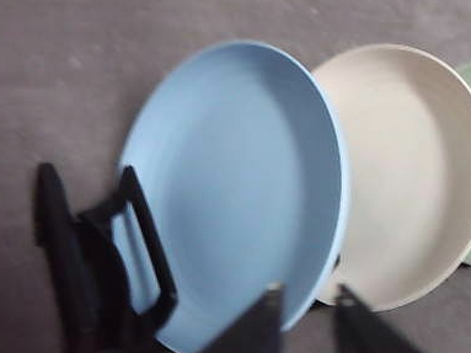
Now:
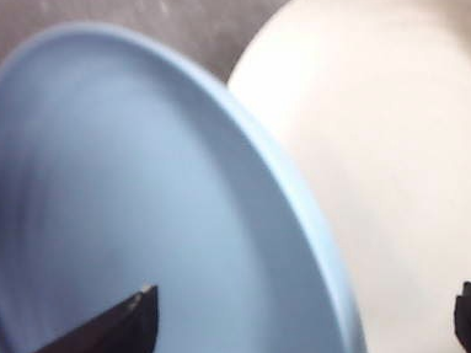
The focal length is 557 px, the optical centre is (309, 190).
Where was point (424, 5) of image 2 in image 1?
[396, 66]
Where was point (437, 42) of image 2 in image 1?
[402, 86]
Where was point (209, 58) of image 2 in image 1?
hidden
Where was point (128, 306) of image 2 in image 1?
on the gripper
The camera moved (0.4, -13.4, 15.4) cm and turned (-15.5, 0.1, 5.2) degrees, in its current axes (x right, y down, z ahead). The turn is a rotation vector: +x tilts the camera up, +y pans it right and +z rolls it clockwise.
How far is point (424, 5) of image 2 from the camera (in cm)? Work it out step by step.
Same point in image 1: (396, 66)
Lens distortion: small
Without the rotation = (396, 66) rotated by (15.5, -0.1, -5.2) degrees = (384, -115)
Shift in y = -115 − 5 = -120 px
Pixels from centre = -115 − 190 = -305 px
Depth = (focal length × move down − pixels from centre × move ahead) ÷ shift = (557 × (-13.4) − (-305) × 15.4) ÷ (-120) = (-7463.8 − (-4697)) ÷ (-120) = -2766.8 ÷ (-120) = 23.1 cm
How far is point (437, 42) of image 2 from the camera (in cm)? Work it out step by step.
Same point in image 1: (402, 86)
Lens distortion: small
Without the rotation = (402, 86) rotated by (15.5, -0.1, -5.2) degrees = (392, -91)
Shift in y = -91 − 42 = -133 px
Pixels from centre = -91 − 190 = -281 px
Depth = (focal length × move down − pixels from centre × move ahead) ÷ shift = (557 × (-13.4) − (-281) × 15.4) ÷ (-133) = (-7463.8 − (-4327.4)) ÷ (-133) = -3136.4 ÷ (-133) = 23.6 cm
